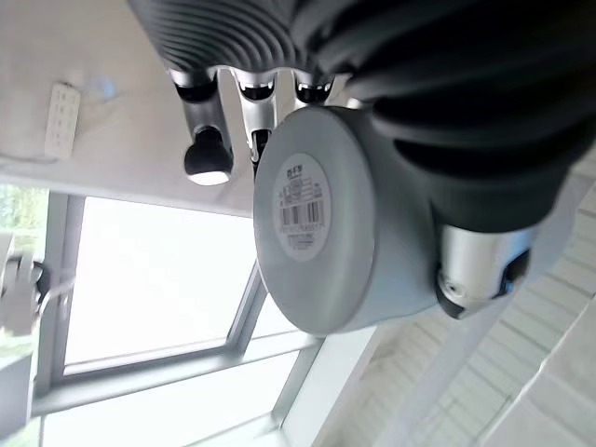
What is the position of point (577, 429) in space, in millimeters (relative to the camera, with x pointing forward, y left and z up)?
(1445, -1392, -962)

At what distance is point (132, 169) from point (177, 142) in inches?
7.06

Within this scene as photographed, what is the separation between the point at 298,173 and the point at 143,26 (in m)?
0.06

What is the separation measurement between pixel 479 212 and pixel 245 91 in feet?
0.32

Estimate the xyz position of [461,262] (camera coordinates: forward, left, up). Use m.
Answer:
(0.077, -0.042, -0.006)

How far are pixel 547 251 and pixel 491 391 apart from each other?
217.2 centimetres

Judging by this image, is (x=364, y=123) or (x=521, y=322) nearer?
(x=364, y=123)

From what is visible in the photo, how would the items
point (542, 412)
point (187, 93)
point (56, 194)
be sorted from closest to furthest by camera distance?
point (187, 93) → point (56, 194) → point (542, 412)

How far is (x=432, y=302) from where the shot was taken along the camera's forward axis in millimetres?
92

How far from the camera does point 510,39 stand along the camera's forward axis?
1.71 inches

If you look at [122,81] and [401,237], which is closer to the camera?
[401,237]

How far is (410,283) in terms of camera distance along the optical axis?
0.08 m

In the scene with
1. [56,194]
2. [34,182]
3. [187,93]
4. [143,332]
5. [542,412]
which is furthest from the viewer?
[143,332]

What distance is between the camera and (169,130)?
102.8 cm

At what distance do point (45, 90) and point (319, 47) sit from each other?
1.10m

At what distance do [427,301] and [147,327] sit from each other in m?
2.18

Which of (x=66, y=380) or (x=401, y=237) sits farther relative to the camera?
(x=66, y=380)

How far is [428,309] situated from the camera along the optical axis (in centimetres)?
9.5

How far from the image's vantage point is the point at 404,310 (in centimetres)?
8.9

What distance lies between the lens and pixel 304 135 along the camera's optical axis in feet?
0.31

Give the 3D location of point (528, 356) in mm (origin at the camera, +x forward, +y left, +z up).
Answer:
(1651, -1278, -659)

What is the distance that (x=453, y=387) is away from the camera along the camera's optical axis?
6.387 ft

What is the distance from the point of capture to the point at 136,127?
0.96 m
